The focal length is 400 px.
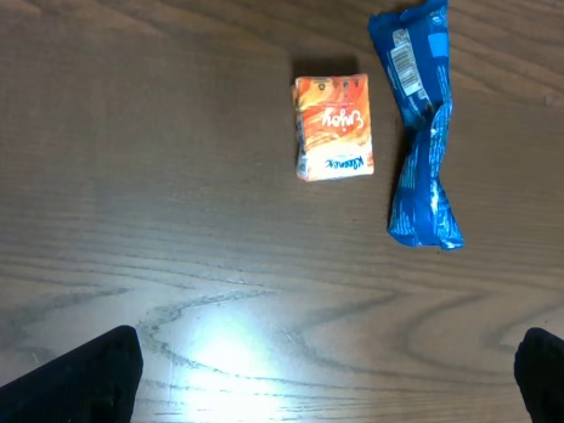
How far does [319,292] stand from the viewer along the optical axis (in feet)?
1.06

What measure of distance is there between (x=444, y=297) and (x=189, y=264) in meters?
0.22

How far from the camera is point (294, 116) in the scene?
303mm

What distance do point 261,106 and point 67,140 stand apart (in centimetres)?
13.4

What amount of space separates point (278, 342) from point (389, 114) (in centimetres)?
20.5

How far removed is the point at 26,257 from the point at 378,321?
10.55 inches

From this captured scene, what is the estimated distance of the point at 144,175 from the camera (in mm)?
293

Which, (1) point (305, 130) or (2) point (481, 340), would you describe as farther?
(2) point (481, 340)

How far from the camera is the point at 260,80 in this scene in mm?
296

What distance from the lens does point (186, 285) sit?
0.31 m

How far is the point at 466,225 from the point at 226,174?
21.0 cm

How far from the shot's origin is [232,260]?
1.015 feet

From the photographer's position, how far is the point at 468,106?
1.056 ft

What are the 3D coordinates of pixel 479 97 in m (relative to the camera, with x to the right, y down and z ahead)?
(0.170, -0.098, 0.323)

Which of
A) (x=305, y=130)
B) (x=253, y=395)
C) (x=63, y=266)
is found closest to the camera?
(x=305, y=130)

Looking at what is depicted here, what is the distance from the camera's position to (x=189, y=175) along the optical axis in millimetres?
298

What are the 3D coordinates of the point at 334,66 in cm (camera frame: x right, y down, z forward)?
(4.1, -11.3, 30.2)

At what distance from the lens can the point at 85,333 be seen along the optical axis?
301 mm

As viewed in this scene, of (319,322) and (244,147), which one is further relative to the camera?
(319,322)

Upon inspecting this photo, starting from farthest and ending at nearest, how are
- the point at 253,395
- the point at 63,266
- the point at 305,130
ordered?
the point at 253,395 > the point at 63,266 > the point at 305,130

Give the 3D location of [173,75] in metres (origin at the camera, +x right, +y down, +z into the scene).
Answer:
(-0.076, -0.096, 0.288)

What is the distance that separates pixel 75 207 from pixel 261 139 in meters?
0.14

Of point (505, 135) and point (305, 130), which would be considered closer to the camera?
point (305, 130)
